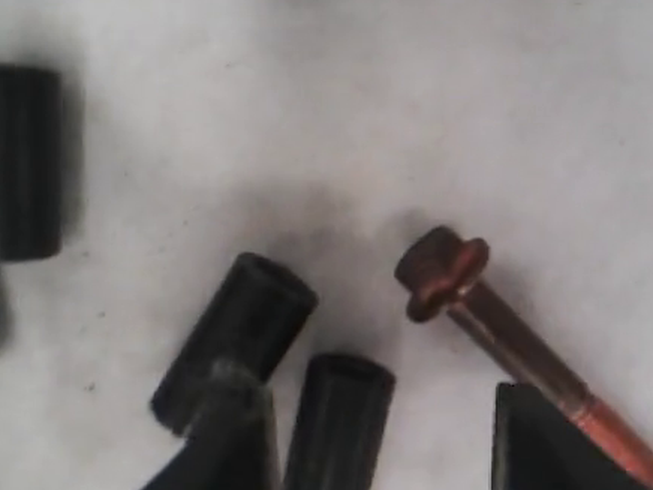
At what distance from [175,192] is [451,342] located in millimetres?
63

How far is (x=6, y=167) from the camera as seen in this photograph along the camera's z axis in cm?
13.1

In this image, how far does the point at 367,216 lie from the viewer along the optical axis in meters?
0.15

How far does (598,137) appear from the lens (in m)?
0.15

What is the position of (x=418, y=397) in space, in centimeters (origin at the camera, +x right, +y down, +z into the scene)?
(1.9, 3.2, 15.3)

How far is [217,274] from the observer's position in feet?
0.49

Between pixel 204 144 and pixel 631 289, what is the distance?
92mm

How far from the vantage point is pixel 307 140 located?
0.14 metres

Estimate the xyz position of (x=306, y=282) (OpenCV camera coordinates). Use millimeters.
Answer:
(-4, 8, 149)

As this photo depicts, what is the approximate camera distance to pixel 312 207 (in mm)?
147

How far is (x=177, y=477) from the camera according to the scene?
0.295ft

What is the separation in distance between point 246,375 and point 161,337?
0.02 metres

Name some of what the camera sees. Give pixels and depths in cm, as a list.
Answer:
- copper bolt [524,357]: 14.2 cm
- black sleeve [333,448]: 13.9 cm

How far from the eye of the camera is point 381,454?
0.15 m

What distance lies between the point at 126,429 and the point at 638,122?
0.12 m
